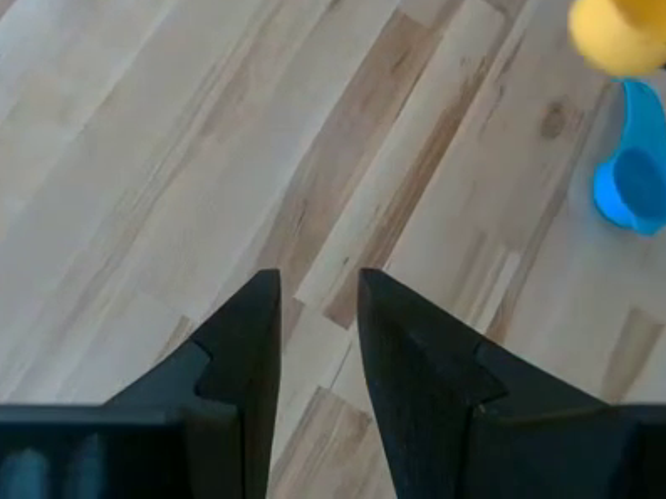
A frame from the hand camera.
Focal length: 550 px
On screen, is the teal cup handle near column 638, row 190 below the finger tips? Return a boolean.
false
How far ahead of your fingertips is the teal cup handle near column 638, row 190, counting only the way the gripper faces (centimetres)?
28.7
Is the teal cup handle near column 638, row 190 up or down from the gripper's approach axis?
down
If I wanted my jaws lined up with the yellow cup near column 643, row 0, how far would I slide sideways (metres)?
right 0.219
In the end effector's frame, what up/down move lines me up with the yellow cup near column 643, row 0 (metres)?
up 0.059
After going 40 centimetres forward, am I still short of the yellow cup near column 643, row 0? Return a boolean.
false
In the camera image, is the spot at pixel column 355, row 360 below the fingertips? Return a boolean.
true
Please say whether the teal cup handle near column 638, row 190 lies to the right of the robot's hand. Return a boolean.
true
